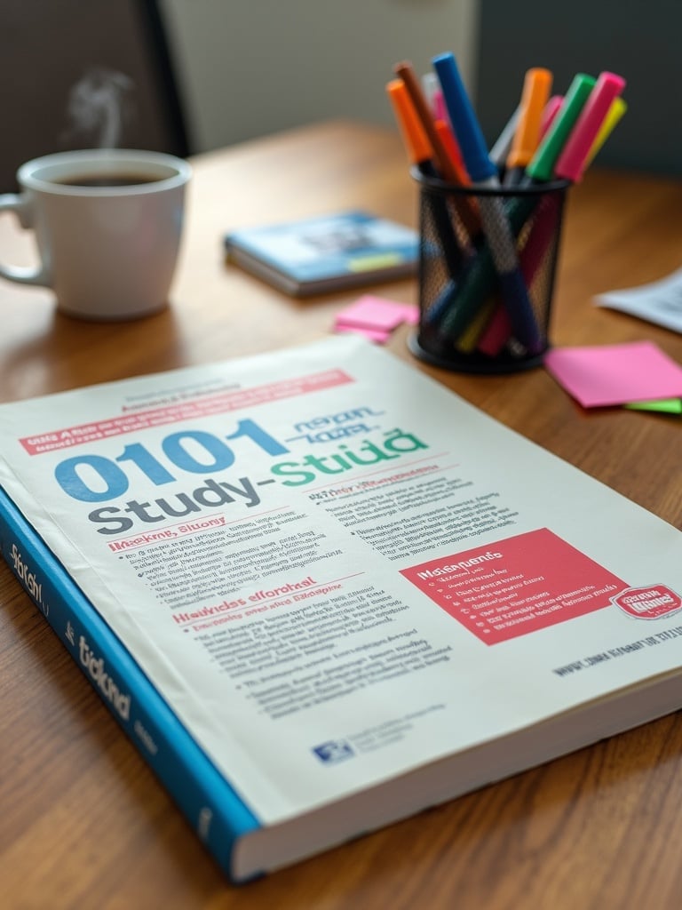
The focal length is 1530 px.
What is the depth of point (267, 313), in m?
0.843
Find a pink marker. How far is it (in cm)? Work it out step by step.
Pixel: (588, 126)
Endpoints: (563, 177), (614, 73)
Size in pixels = sqrt((614 - 563)^2 + (177 - 73)^2) = 116 px
Actual size ≈ 5.4 cm
Depth = focal length * actual size / size in pixels = 1530 * 5.4 / 116 = 71.2 cm
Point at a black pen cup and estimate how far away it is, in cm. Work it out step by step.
Pixel: (487, 274)
Endpoints: (476, 372), (495, 187)
Size in pixels = sqrt((495 - 476)^2 + (372 - 187)^2) = 186 px
Actual size ≈ 9.2 cm
Depth = focal length * actual size / size in pixels = 1530 * 9.2 / 186 = 75.7 cm
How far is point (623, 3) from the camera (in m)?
1.079
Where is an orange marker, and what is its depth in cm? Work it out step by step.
Pixel: (438, 145)
Endpoints: (401, 63), (476, 235)
Size in pixels = sqrt((476 - 401)^2 + (235 - 63)^2) = 188 px
Actual size ≈ 9.1 cm
Depth = focal length * actual size / size in pixels = 1530 * 9.1 / 188 = 74.1 cm
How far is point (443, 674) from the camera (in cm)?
54.3
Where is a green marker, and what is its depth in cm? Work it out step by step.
Pixel: (516, 215)
Endpoints: (445, 337), (590, 76)
Size in pixels = sqrt((590 - 445)^2 + (337 - 76)^2) = 299 px
Actual size ≈ 14.4 cm
Depth = focal length * actual size / size in pixels = 1530 * 14.4 / 299 = 73.7 cm
